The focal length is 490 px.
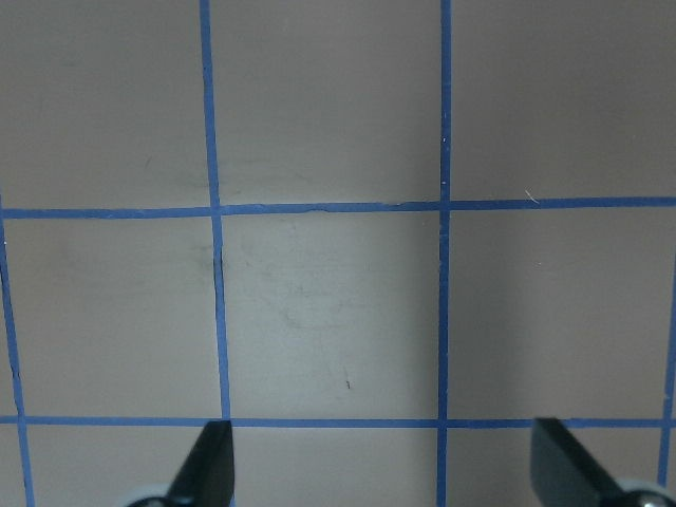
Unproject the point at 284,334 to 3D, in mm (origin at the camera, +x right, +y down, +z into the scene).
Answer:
(-63, 89, 532)

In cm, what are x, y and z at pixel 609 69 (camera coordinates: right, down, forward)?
(26.3, -18.0, 47.9)

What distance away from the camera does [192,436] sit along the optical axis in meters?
0.55

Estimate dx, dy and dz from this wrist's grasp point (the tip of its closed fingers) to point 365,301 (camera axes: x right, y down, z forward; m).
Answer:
(0.013, -0.006, 0.363)

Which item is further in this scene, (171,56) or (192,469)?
(171,56)

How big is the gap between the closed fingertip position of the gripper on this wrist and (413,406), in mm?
398

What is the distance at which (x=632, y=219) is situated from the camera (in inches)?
19.59

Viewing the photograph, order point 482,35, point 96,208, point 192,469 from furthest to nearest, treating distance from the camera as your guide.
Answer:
point 96,208, point 482,35, point 192,469

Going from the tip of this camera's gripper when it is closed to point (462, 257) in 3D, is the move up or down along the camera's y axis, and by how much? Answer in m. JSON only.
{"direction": "up", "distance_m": 0.054}

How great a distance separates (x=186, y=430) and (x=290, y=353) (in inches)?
5.99

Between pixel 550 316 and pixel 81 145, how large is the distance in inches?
20.76

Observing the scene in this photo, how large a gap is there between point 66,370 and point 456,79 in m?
0.53

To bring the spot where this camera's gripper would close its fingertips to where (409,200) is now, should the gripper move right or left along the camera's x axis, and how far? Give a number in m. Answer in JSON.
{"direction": "right", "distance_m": 0.057}

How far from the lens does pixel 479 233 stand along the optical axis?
0.51 metres

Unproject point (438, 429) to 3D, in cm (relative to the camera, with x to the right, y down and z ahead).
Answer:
(10.6, 19.5, 53.9)

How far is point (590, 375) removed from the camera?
52.2cm

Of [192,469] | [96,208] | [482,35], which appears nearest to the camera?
[192,469]

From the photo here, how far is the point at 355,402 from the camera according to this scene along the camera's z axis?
53.9 centimetres

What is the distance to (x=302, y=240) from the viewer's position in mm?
517

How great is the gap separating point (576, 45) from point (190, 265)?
45.1 cm

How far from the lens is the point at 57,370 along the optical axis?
0.55m

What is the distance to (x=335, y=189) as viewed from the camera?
50.8 centimetres

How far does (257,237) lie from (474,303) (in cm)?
24.1

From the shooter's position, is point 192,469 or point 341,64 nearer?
point 192,469

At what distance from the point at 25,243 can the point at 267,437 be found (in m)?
0.34

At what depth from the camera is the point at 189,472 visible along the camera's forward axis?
0.12 metres

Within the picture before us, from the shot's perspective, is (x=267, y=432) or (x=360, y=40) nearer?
(x=360, y=40)
